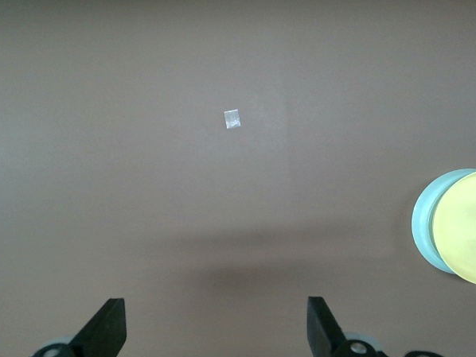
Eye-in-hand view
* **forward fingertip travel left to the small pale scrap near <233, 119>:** 0.371 meters
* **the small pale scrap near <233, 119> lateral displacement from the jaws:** Right by 0.006 meters
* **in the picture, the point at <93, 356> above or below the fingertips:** Below
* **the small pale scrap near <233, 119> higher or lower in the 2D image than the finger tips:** Higher
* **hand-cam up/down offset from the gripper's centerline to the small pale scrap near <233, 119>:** Up by 0.146 meters
